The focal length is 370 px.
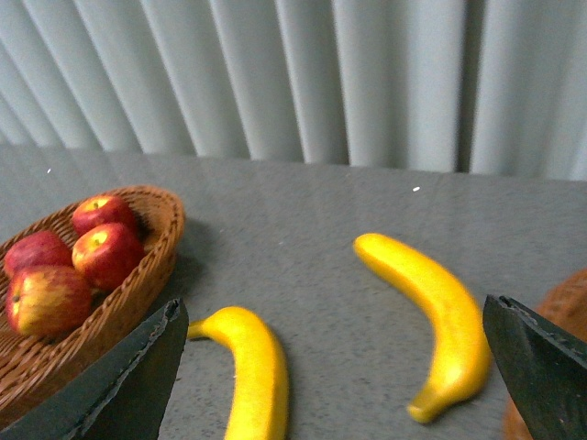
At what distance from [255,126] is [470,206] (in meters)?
0.36

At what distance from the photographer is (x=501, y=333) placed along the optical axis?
92 mm

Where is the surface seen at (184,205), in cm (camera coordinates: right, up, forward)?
(-17.1, 2.9, 57.0)

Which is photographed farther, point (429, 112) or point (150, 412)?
point (429, 112)

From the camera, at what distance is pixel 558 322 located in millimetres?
222

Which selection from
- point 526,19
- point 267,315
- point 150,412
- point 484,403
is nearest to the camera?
point 150,412

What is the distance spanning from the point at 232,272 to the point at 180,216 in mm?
87

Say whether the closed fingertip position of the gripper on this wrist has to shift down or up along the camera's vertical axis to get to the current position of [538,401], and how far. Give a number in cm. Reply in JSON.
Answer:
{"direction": "down", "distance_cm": 1.7}

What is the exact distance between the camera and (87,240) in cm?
38.8

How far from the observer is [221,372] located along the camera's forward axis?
31.2cm

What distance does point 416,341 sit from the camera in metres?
0.30

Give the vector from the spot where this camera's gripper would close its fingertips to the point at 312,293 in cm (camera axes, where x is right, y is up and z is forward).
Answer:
(1.0, -4.8, 26.8)

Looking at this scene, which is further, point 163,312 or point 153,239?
point 153,239

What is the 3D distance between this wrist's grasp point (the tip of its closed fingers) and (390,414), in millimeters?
204

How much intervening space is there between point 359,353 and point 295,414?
0.234ft

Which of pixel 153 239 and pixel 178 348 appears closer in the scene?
pixel 178 348

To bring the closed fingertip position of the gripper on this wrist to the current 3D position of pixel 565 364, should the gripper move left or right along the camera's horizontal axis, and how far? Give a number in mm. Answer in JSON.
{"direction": "right", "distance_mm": 47}

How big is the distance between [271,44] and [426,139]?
0.855ft

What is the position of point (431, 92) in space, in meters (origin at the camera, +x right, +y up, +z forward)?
(0.175, 0.169, 0.464)

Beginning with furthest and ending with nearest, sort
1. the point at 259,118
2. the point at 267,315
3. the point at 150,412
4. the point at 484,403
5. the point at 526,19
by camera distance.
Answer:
the point at 259,118 > the point at 526,19 > the point at 267,315 > the point at 484,403 > the point at 150,412

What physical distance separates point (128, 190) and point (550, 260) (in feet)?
1.64

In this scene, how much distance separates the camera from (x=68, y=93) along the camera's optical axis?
79.9cm

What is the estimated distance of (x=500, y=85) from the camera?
423 millimetres

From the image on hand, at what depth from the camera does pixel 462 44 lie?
0.42 metres

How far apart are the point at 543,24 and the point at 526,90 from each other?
70 mm

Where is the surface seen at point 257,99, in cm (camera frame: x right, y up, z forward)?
(-6.0, 20.1, 58.6)

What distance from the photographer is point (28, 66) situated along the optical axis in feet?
2.61
